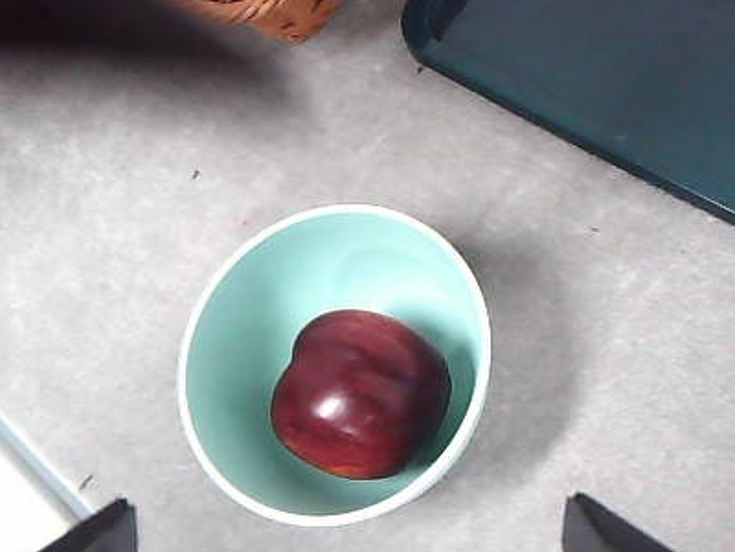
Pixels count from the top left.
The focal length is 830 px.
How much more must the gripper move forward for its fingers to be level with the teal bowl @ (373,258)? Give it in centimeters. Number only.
22
